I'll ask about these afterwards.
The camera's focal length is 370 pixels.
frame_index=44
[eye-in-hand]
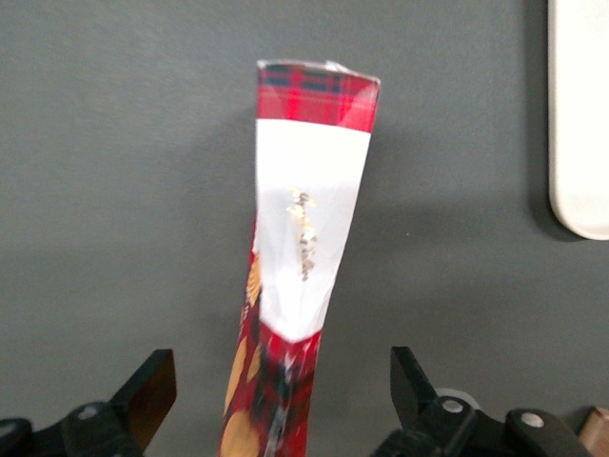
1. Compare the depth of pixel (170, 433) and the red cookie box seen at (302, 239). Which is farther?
Probably pixel (170, 433).
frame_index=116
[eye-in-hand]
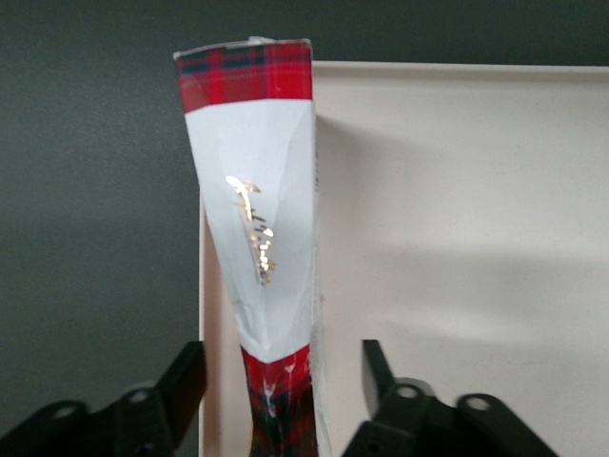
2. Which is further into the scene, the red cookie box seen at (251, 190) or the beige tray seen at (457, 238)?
That's the beige tray.
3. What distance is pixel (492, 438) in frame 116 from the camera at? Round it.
Pixel (492, 438) in frame 116 sits about 9cm away.
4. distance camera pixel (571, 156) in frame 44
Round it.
It's 22cm away.
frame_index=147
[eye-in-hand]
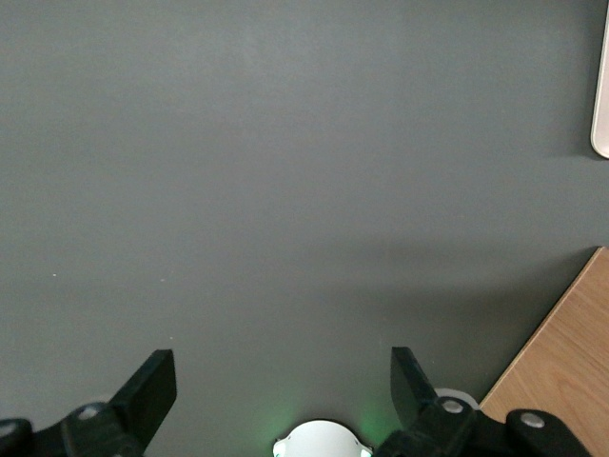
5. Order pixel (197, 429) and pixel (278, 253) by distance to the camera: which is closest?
Should be pixel (278, 253).
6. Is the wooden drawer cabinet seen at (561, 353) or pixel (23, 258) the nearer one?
Closer: the wooden drawer cabinet seen at (561, 353)
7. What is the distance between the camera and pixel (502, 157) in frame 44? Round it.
Pixel (502, 157) in frame 44 sits about 23cm away.
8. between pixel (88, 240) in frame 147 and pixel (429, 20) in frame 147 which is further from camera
The farther one is pixel (88, 240) in frame 147.
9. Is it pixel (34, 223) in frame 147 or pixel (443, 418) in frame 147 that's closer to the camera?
Pretty sure it's pixel (443, 418) in frame 147.
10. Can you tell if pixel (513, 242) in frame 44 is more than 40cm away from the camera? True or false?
False
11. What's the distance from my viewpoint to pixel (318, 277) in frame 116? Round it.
Its depth is about 22cm.
